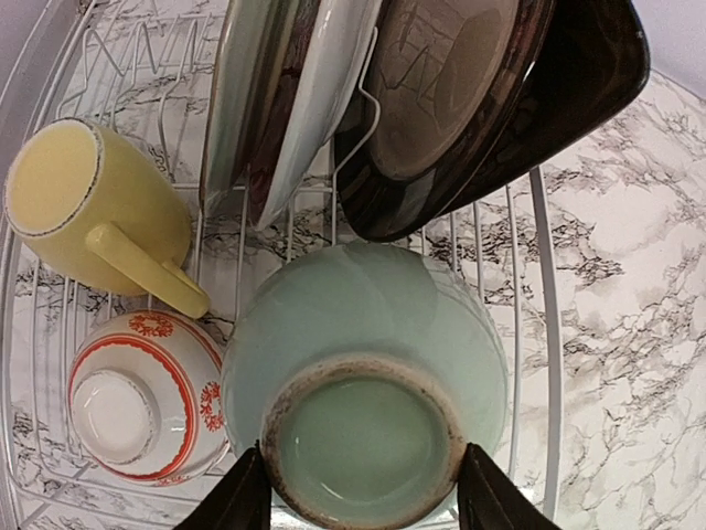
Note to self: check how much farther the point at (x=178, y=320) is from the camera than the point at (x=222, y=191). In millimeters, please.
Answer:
Roughly 54mm farther from the camera.
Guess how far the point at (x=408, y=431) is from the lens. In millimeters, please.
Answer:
Approximately 88mm.
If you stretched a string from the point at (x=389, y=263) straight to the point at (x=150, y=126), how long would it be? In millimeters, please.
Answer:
Looks like 254mm.
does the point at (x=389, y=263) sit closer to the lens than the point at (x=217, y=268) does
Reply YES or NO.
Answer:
YES.
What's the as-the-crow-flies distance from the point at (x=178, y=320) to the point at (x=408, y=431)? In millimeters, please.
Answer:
It comes to 164mm.
